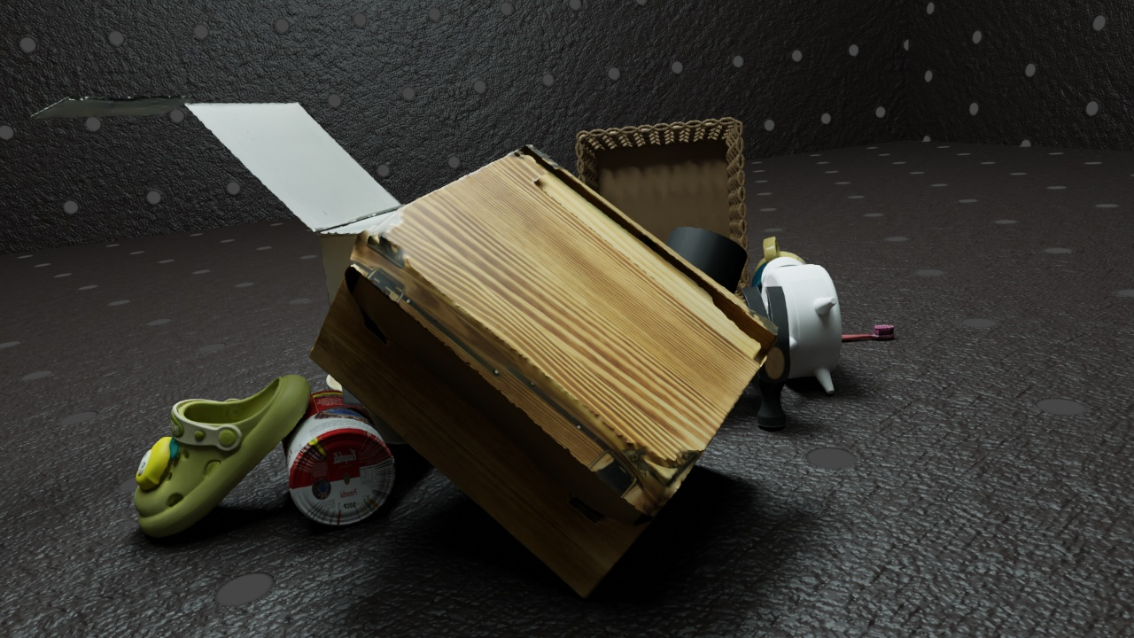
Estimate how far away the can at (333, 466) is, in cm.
73.1
